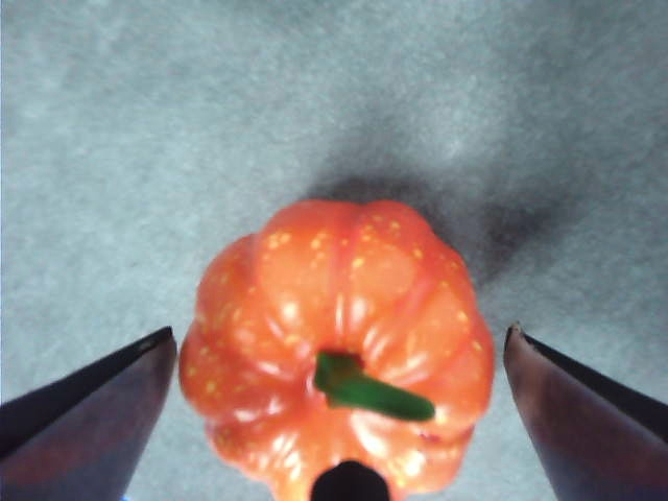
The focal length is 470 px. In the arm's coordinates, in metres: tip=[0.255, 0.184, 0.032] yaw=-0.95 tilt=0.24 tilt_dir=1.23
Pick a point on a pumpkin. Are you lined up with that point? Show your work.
Pumpkin: at (336, 338)
Going straight down, the gripper lands at: (341, 339)
Offset right in the picture ≈ 0.003 m
Offset up in the picture ≈ 0.015 m
Picture right, in the arm's axes = (cos(yaw), sin(yaw)) = (cos(-0.95), sin(-0.95)) = (0.582, -0.813)
Picture up, in the arm's axes = (-sin(yaw), cos(yaw)) = (0.813, 0.582)
Move = offset right × picture right + offset up × picture up = 0.003 × (0.582, -0.813) + 0.015 × (0.813, 0.582) = (0.014, 0.006) m
Target = tip + move = (0.255, 0.184) + (0.014, 0.006) = (0.269, 0.190) m
Length of the move = √(0.014² + 0.006²) = 0.015 m
Lined up (within 0.02 m)? 0.015 < 0.02, so yes
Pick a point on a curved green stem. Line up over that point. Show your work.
Curved green stem: at (367, 391)
Going straight down, the gripper lands at: (341, 339)
Offset right in the picture ≈ 0.011 m
Offset up in the picture ≈ 0.008 m, after correcting for the viewing angle (in raw pixels, the point is below the landing spot)
Picture right, in the arm's axes = (cos(yaw), sin(yaw)) = (cos(-0.95), sin(-0.95)) = (0.582, -0.813)
Picture up, in the arm's axes = (-sin(yaw), cos(yaw)) = (0.813, 0.582)
Move = offset right × picture right + offset up × picture up = 0.011 × (0.582, -0.813) + 0.008 × (0.813, 0.582) = (0.013, -0.004) m
Target = tip + move = (0.255, 0.184) + (0.013, -0.004) = (0.268, 0.180) m
Length of the move = √(0.013² + (-0.004)²) = 0.014 m
Lined up already (within 0.02 m)? 0.014 < 0.02, so yes
